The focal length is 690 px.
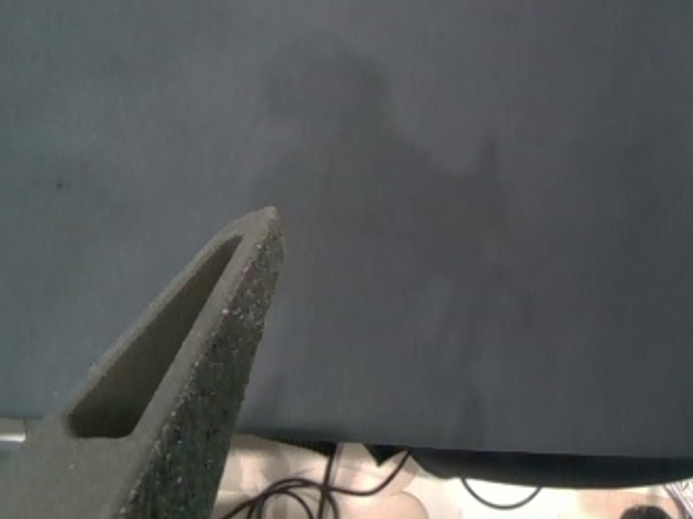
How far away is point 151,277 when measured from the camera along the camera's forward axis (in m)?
0.348

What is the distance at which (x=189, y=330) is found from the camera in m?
0.104

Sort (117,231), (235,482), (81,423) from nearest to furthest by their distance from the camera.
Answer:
(81,423)
(117,231)
(235,482)

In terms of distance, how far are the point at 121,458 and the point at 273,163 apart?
29.4 centimetres

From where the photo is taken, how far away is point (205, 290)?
10.7 centimetres

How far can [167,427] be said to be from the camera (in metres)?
0.084

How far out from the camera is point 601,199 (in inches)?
15.02

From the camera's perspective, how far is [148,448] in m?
0.081

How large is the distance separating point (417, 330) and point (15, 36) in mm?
240

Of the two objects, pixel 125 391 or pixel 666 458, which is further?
pixel 666 458

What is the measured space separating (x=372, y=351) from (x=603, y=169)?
0.172 meters

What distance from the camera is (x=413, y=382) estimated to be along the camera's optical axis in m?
0.354

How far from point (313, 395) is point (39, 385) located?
0.395 ft

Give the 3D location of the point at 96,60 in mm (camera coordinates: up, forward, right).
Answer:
(98, 364, -119)

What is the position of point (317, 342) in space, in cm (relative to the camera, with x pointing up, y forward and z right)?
(-4.2, 35.2, -1.3)

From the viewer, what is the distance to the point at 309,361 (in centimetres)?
35.0

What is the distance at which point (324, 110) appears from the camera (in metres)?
0.373

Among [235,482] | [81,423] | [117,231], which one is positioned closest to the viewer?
[81,423]

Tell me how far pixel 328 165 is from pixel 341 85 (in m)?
0.046

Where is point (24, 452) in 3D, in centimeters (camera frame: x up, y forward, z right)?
(-2.1, 8.2, -3.4)

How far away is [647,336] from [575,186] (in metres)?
0.096

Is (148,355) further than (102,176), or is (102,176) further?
(102,176)

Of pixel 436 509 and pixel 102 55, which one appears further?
pixel 436 509
